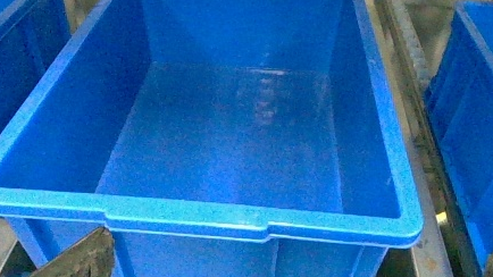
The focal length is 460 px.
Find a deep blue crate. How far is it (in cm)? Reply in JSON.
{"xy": [212, 120], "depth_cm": 68.2}
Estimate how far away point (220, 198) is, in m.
0.56
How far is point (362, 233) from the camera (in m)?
0.32
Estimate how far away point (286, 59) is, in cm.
77.1
